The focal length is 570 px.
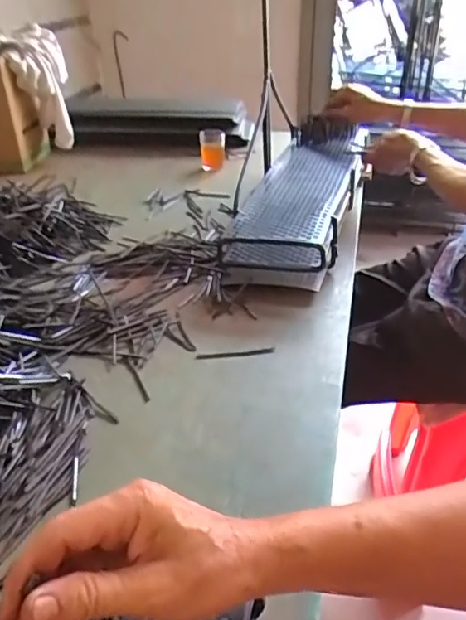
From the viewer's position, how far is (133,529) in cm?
26.7

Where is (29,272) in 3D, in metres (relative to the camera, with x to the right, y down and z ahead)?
(-0.322, -0.059, 0.906)

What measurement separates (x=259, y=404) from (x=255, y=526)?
32.6cm

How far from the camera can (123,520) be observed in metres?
0.265

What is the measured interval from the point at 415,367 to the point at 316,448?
0.318 metres

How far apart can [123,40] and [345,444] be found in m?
1.539

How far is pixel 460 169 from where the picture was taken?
788mm

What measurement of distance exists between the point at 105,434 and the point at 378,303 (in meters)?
0.657

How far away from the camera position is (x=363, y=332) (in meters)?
0.869

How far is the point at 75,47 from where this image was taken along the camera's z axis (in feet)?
7.421

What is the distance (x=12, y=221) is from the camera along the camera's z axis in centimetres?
89.8

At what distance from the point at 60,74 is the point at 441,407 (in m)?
1.092

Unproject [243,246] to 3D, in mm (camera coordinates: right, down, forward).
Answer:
(15, -91, 830)

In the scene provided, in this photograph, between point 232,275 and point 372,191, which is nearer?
point 232,275

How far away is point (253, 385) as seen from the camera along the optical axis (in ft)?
2.113

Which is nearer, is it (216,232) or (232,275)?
(232,275)

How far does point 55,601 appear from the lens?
0.798ft

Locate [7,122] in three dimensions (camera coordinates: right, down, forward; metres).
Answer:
(-0.513, -0.426, 1.321)

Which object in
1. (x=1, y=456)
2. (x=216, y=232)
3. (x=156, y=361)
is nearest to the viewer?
(x=1, y=456)

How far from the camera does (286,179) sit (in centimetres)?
108.8

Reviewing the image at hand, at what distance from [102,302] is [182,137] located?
795mm

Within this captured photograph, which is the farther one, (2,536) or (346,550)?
(2,536)

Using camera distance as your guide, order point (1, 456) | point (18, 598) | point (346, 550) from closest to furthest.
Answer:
1. point (18, 598)
2. point (346, 550)
3. point (1, 456)
